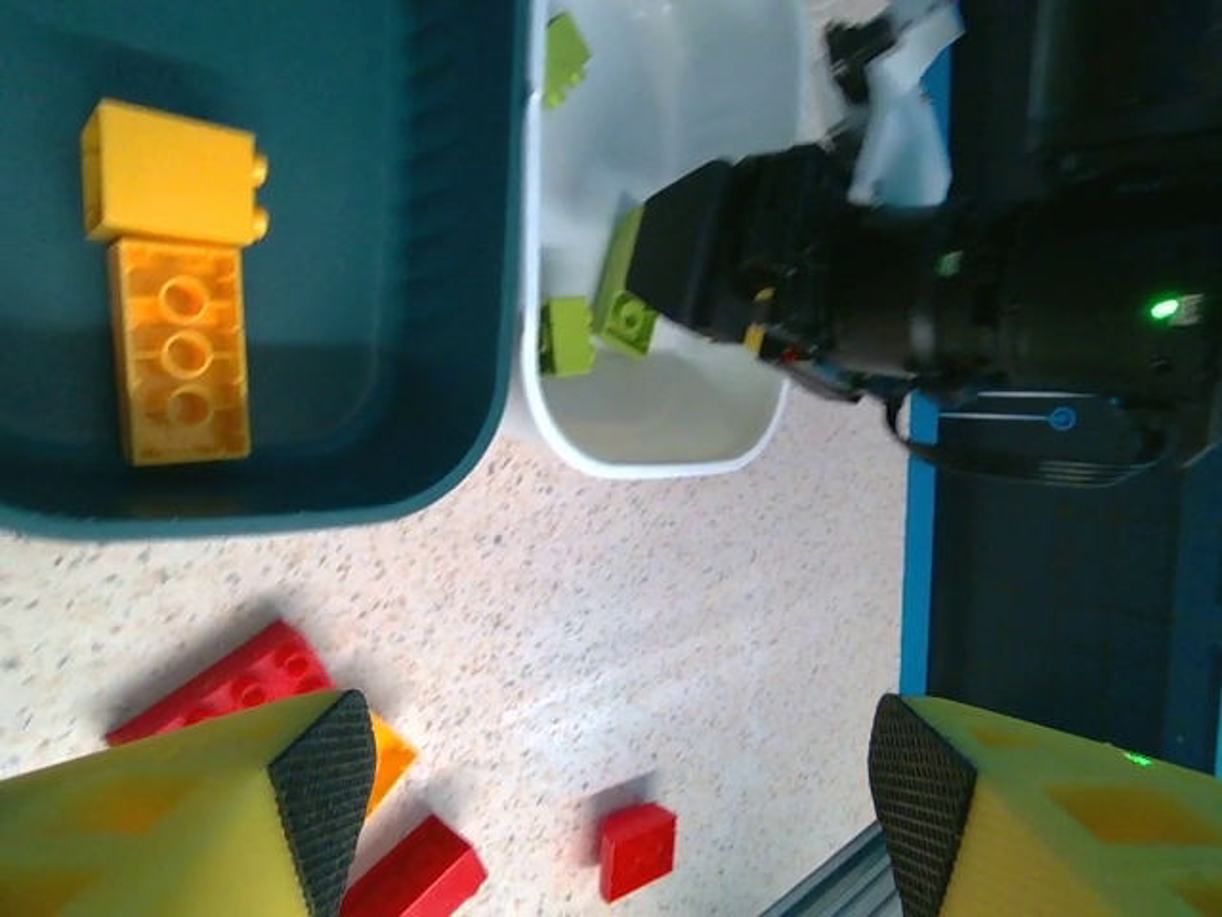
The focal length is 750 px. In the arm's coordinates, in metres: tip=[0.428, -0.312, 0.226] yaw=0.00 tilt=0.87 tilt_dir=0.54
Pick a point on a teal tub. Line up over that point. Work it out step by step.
Teal tub: at (382, 287)
Going straight down, the gripper lands at: (170, 531)
Gap right in the picture ~ 0.073 m
Gap up in the picture ~ 0.086 m
Picture right, in the arm's axes = (cos(yaw), sin(yaw)) = (cos(0.00), sin(0.00)) = (1.000, 0.000)
Picture up, in the arm's axes = (-sin(yaw), cos(yaw)) = (0.000, 1.000)
Move = gap right * picture right + gap up * picture up = 0.073 * (1.000, 0.000) + 0.086 * (0.000, 1.000) = (0.073, 0.086) m
Goal = tip + move = (0.428, -0.312) + (0.073, 0.086) = (0.501, -0.226) m
Length of the move = sqrt(0.073**2 + 0.086**2) = 0.113 m
Lined up before moving (within 0.02 m)? 0.113 >= 0.02, so no
